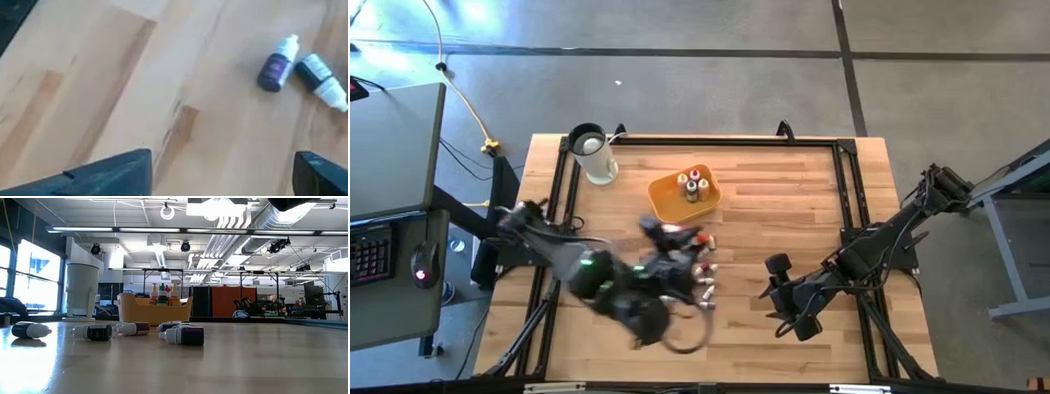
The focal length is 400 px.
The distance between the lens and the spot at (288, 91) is 11.6 inches.
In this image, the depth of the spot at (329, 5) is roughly 12.8 inches.
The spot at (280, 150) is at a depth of 11.0 inches.
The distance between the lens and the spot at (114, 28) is 12.3 inches.
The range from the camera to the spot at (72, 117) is 11.2 inches.
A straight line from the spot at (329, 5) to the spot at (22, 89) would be 9.9 inches long.
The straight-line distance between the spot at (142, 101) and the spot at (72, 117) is 2.0 inches.
